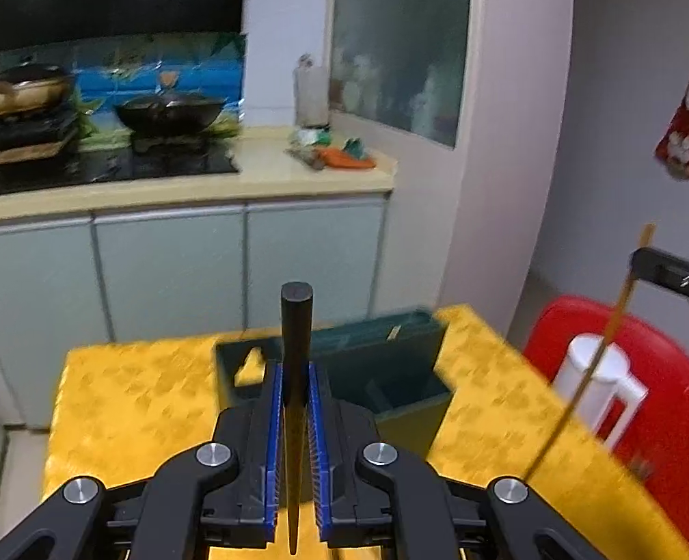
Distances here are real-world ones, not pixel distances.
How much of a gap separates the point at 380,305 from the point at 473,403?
2.363 ft

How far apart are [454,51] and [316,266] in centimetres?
64.7

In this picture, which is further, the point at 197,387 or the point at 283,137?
the point at 283,137

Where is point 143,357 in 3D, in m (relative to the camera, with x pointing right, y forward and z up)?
(-0.270, 0.518, -0.108)

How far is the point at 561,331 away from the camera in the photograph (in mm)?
843

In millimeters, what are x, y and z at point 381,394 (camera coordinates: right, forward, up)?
(37, 392, -108)

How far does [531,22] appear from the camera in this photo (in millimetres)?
734

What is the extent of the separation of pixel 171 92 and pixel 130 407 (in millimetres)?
894

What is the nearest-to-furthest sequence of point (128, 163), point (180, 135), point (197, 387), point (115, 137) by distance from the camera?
point (197, 387), point (128, 163), point (180, 135), point (115, 137)

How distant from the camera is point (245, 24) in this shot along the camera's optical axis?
1220mm

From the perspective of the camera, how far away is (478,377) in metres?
0.57

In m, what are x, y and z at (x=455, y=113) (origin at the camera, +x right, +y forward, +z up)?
(0.246, 0.834, 0.352)

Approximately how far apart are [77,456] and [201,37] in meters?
1.31

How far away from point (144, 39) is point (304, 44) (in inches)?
22.18

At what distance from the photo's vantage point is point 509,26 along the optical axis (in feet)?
2.36

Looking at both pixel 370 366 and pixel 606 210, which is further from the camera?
pixel 606 210

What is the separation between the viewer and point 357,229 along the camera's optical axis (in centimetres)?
112.4

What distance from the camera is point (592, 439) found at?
18.50 inches

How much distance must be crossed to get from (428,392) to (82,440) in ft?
1.24

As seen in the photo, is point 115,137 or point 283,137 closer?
point 115,137

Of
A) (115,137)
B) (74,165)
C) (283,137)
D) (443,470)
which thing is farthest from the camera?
(283,137)

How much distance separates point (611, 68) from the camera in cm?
158.7

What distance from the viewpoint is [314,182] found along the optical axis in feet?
3.30
